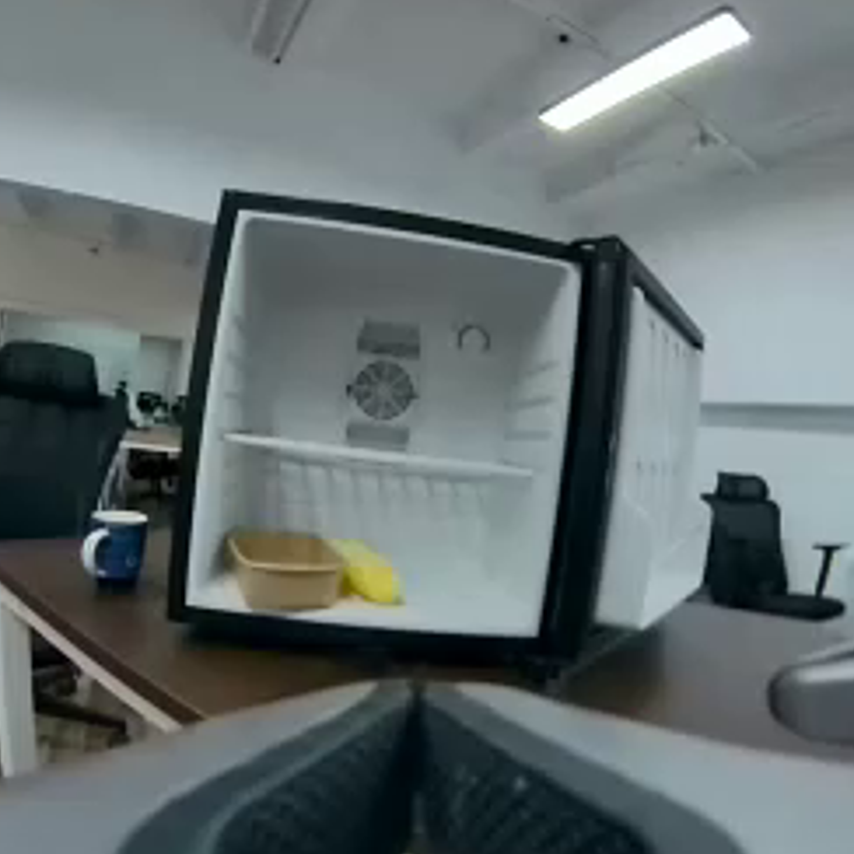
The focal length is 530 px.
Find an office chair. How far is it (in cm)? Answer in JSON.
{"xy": [29, 498], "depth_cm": 135.7}
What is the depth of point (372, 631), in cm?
54.0
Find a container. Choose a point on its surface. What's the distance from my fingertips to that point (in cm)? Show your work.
Where the fingertips would meet: at (437, 667), depth ≈ 11.0 cm
Container: at (288, 572), depth ≈ 52.1 cm
Ahead = object depth - fingertip depth = 52.1 - 11.0 = 41.1 cm
Right of the fingertips ≈ -12.3 cm
Down from the fingertips ≈ 9.7 cm
Distance = √(ahead² + right² + down²) = √(41.1² + (-12.3)² + 9.7²) = 44.0 cm
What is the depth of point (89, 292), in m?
4.160
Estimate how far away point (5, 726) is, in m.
0.683
